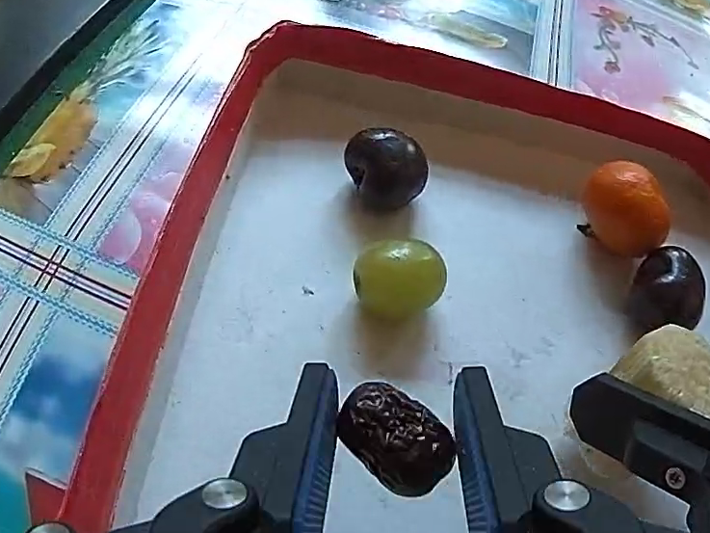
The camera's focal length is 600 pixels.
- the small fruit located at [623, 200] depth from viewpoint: 18cm.
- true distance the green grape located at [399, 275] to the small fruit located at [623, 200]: 8cm.
